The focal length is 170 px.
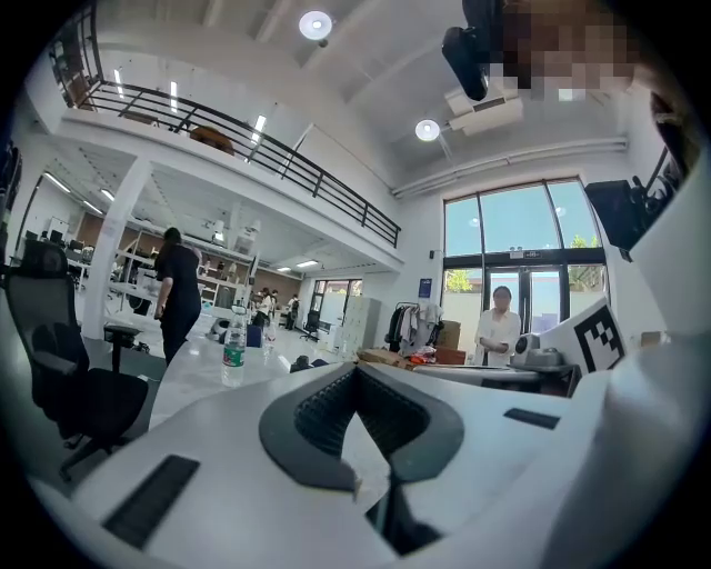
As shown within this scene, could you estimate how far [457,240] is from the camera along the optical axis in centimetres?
354.5

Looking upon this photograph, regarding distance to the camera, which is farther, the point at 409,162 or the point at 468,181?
the point at 409,162

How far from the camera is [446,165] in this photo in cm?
361.6

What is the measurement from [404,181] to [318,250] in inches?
136.35

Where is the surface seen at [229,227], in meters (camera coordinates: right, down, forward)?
(-2.819, -1.227, 3.162)

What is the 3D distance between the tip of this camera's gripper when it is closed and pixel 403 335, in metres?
3.435

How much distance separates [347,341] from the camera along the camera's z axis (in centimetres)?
444.1

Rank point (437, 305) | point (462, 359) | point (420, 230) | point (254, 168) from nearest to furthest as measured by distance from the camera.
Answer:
point (254, 168)
point (462, 359)
point (437, 305)
point (420, 230)

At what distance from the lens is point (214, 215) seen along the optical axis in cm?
294.6

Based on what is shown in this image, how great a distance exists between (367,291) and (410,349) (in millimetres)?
2134

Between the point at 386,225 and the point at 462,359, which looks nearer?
the point at 462,359

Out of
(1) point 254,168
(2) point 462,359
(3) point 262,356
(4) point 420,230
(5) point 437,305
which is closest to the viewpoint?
(3) point 262,356

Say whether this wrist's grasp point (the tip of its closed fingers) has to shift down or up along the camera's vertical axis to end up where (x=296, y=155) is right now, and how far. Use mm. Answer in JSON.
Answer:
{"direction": "up", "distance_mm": 2304}

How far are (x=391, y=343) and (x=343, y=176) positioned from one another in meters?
3.893

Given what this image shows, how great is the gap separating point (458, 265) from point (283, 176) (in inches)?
152.77

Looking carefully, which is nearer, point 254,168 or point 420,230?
point 254,168

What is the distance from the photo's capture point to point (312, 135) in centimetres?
288.5

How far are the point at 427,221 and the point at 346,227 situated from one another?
234.1 centimetres

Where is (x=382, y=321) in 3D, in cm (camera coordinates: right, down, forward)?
(73.1, 105.2, 429.1)

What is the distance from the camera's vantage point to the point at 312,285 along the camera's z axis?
6869mm

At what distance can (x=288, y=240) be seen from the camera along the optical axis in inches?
153.85

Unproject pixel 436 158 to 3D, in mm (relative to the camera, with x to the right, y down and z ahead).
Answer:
(2285, -3479, 3820)

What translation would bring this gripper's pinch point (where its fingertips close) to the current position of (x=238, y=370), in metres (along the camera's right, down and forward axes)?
(-0.463, 0.295, 0.423)

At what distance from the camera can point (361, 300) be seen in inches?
174.73

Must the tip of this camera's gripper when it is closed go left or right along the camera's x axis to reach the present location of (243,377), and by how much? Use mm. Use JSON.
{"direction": "left", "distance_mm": 516}

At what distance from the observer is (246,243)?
204.7 centimetres

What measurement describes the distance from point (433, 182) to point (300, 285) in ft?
20.593
